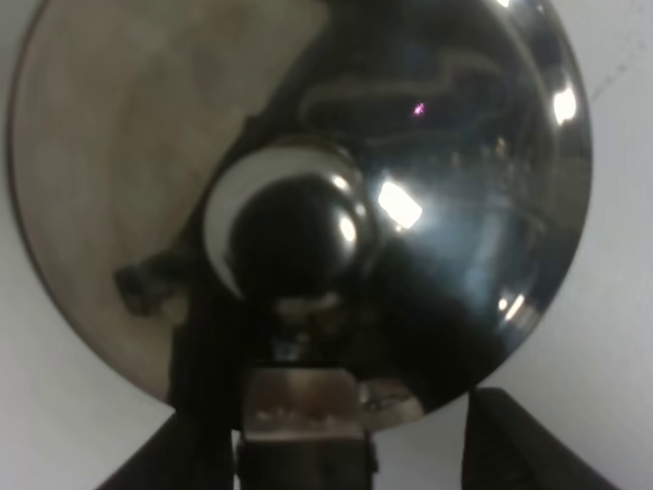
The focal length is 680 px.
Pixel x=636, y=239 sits 174 mm from the camera.
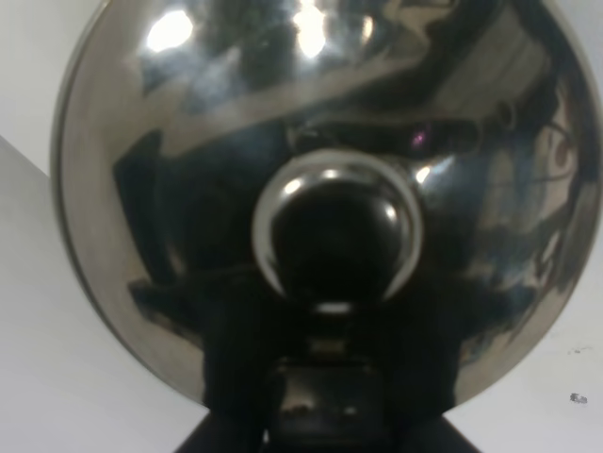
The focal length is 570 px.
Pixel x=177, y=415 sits 412 mm from the camera.
